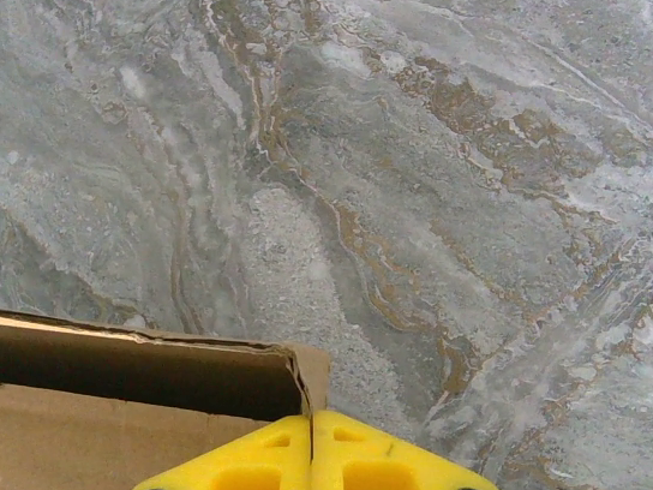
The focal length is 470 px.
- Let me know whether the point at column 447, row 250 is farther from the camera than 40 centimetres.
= No.
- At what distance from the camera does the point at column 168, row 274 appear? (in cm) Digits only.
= 30
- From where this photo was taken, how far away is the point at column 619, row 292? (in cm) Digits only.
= 24
